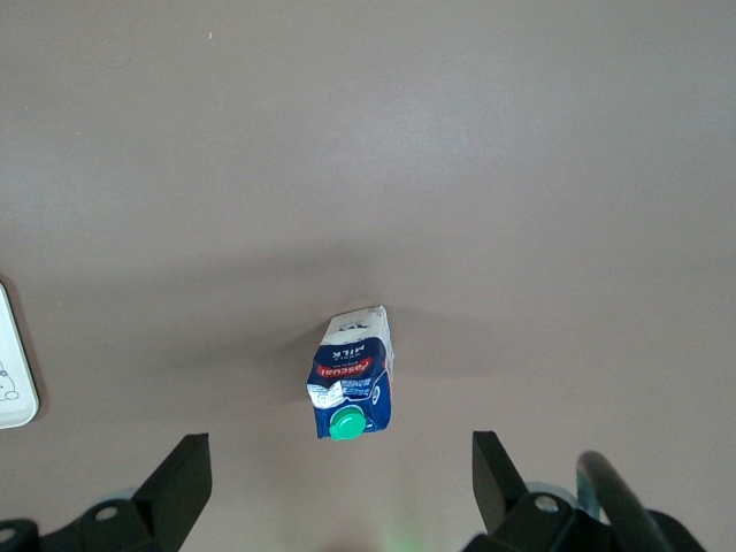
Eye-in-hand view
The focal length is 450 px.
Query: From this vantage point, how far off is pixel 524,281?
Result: 0.600 m
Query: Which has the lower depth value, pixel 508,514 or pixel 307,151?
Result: pixel 508,514
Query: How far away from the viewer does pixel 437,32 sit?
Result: 0.537 m
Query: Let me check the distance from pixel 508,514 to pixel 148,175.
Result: 0.585 m
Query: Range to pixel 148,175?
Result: 0.565 m
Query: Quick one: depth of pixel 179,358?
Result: 0.614 m
